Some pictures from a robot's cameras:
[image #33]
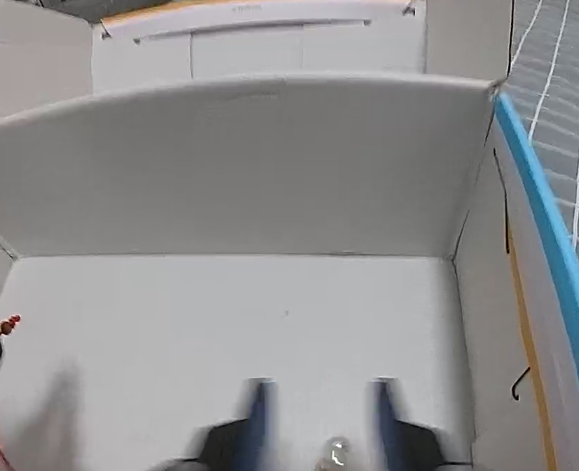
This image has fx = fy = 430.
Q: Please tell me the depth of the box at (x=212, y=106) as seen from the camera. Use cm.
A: about 18.9cm
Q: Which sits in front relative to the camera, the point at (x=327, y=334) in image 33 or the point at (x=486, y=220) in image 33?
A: the point at (x=486, y=220) in image 33
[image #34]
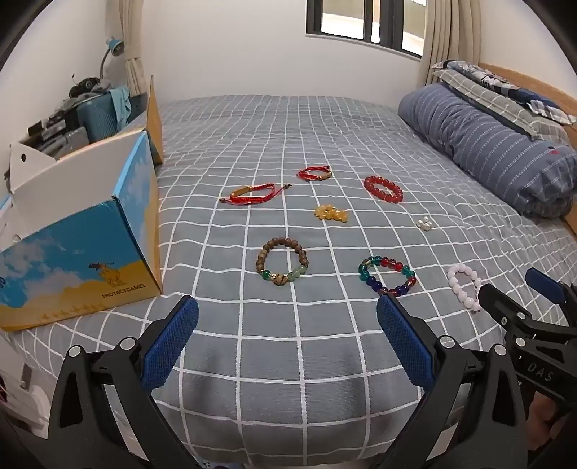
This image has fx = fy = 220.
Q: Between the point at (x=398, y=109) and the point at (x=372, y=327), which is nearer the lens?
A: the point at (x=372, y=327)
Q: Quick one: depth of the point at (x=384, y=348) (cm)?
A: about 15.6cm
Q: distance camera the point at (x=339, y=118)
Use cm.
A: about 86.0cm
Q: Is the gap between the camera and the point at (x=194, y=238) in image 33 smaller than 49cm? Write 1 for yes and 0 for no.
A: 1
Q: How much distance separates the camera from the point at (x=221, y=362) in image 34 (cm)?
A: about 15.1cm
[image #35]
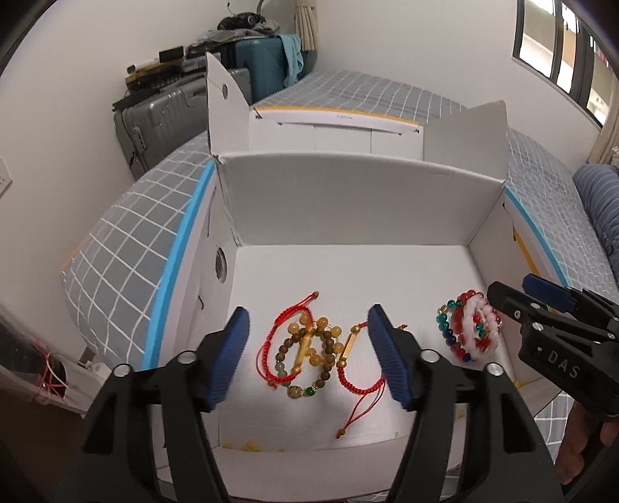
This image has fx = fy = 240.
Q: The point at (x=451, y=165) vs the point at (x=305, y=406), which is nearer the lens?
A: the point at (x=305, y=406)
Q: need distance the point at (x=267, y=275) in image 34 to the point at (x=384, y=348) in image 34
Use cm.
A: about 13.0cm
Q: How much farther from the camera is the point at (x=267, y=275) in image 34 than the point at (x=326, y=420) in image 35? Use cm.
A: 5.1cm
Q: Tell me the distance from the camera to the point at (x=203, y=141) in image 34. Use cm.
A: about 59.2cm
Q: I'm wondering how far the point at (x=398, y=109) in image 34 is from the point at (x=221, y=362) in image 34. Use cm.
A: about 129.0cm
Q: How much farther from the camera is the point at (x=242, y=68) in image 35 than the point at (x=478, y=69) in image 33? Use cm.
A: 45.2cm
